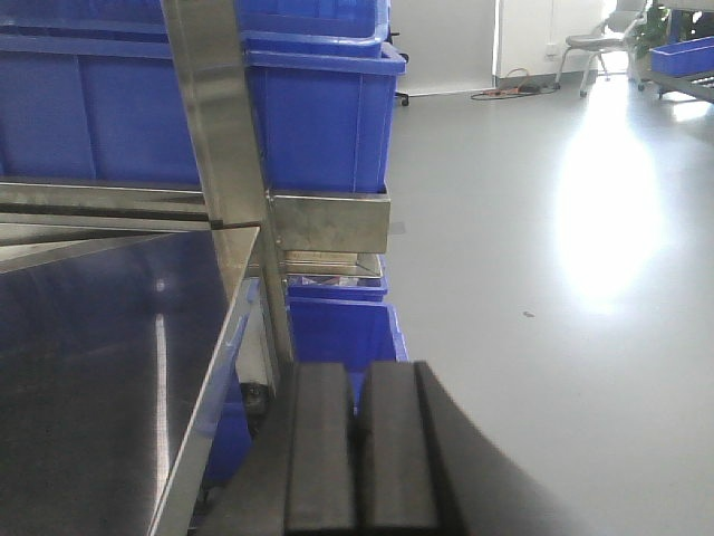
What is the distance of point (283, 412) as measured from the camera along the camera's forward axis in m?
0.095

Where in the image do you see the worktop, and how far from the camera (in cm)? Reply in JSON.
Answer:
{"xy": [100, 335], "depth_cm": 41.1}

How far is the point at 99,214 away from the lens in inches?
24.21

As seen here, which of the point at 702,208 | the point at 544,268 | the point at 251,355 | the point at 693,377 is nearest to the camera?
the point at 251,355

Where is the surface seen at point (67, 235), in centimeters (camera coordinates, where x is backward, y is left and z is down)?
(-59.1, 30.6, -1.6)

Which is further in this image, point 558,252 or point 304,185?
point 558,252

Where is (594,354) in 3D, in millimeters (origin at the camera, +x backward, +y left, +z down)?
(-1541, -662, 291)

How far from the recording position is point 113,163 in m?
0.625

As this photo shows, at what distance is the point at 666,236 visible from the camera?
2134mm

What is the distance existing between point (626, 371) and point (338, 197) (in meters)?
1.177

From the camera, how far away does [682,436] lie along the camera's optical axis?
4.112ft

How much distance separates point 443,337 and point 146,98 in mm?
1264

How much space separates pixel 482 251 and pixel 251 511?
2152 mm

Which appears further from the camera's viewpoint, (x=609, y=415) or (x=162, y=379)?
(x=609, y=415)

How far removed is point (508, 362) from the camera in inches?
60.96

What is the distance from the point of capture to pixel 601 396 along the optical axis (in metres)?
1.392

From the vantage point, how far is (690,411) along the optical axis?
1316 millimetres

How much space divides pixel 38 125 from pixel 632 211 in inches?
91.96
